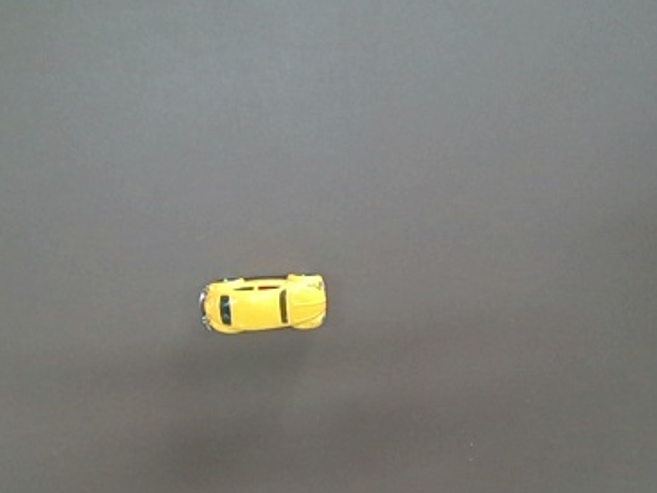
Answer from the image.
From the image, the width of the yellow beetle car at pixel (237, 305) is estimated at 4.4 centimeters.
